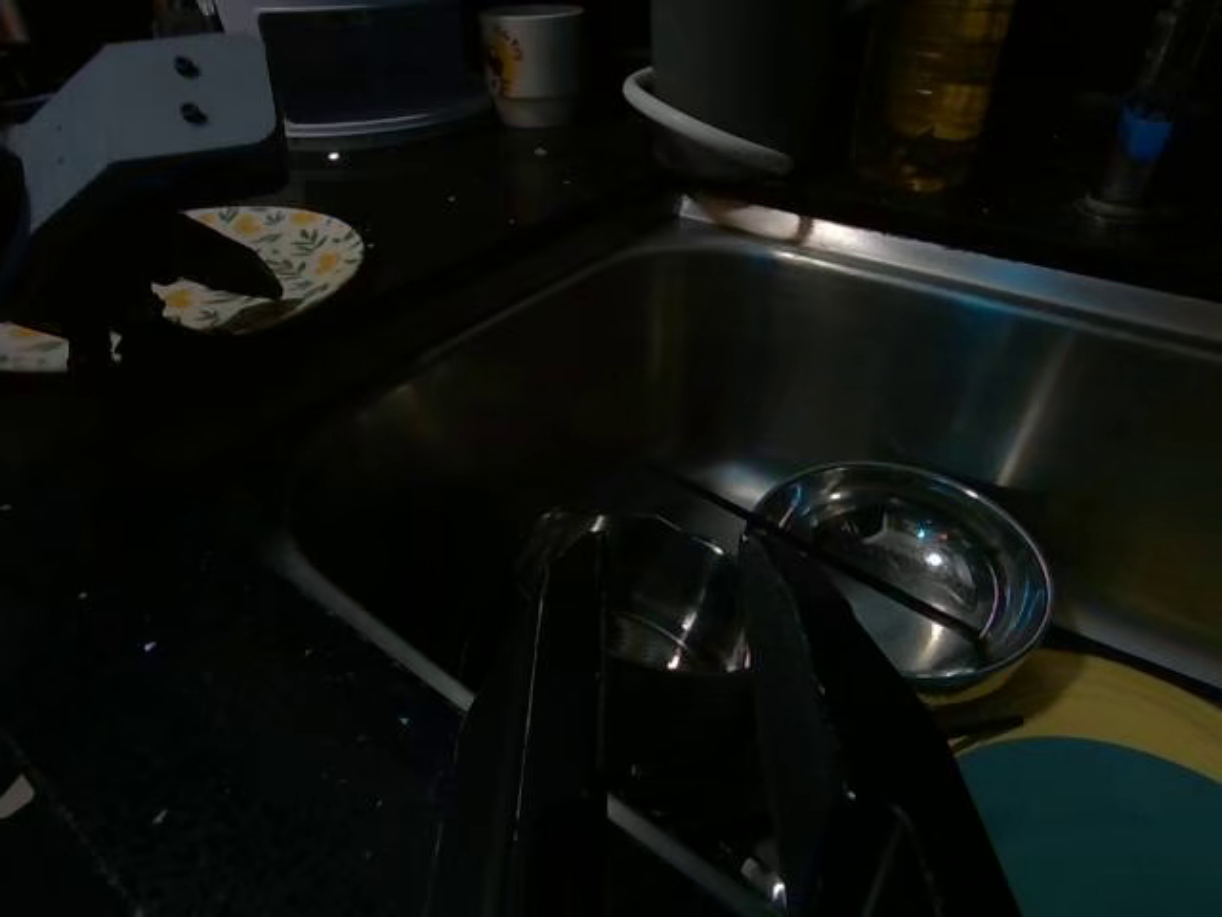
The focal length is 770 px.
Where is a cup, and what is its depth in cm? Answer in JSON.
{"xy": [531, 42], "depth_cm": 60.1}
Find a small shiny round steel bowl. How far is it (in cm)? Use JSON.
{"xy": [909, 526], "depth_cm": 47.1}
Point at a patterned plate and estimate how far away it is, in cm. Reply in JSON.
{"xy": [312, 249], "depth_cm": 41.8}
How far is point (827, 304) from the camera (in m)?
0.49
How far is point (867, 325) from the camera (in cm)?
48.3
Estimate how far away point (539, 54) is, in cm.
60.6
